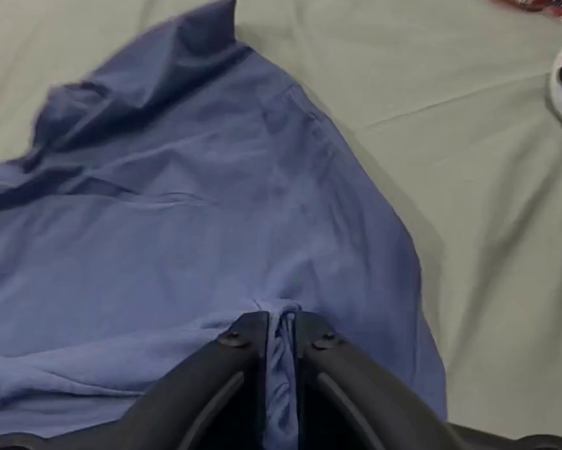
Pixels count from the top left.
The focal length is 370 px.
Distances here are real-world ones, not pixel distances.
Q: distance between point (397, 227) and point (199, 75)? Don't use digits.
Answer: Seven inches.
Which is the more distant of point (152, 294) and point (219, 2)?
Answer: Point (219, 2).
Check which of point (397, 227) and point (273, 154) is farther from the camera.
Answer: Point (273, 154).
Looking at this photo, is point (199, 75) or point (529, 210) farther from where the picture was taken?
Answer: Point (199, 75).
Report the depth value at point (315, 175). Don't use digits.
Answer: Eight inches.
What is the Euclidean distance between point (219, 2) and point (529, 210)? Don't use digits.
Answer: Ten inches.
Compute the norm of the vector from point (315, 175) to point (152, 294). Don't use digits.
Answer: Four inches.
